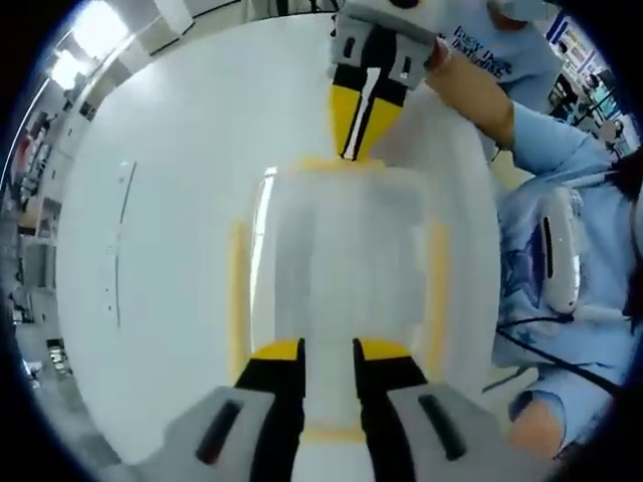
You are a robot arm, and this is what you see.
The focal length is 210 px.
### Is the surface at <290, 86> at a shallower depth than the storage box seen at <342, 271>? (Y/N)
N

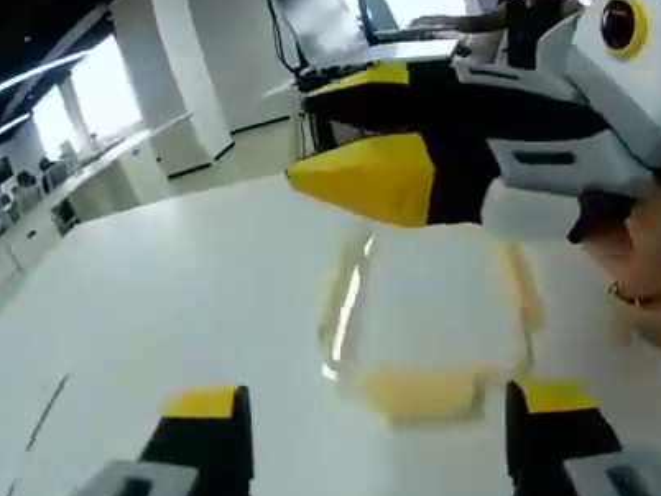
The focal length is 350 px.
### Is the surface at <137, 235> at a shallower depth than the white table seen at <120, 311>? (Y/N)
N

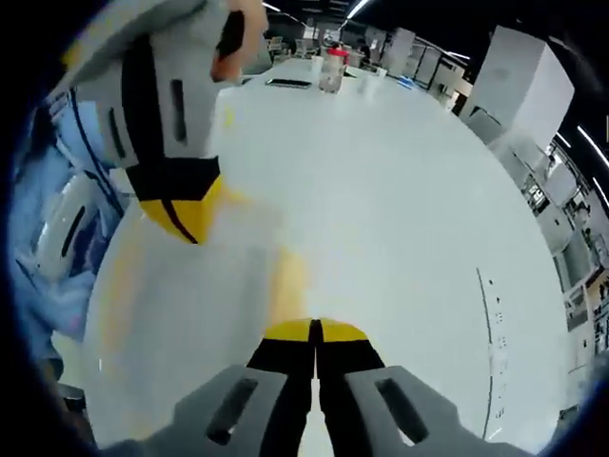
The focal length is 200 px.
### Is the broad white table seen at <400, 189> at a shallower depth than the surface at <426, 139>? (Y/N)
Y

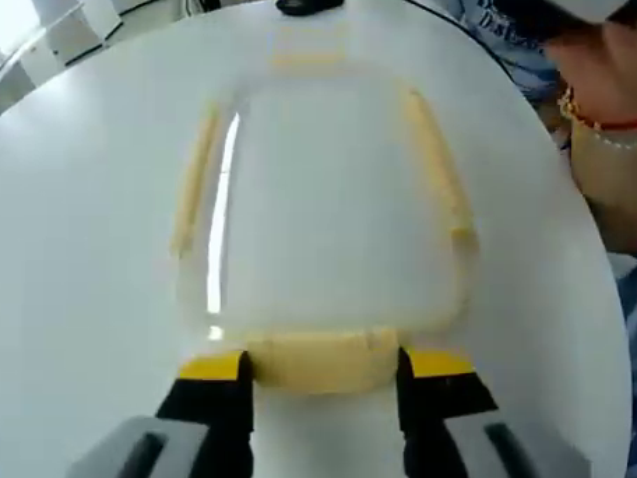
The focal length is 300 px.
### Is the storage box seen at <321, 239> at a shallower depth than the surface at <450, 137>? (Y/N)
Y

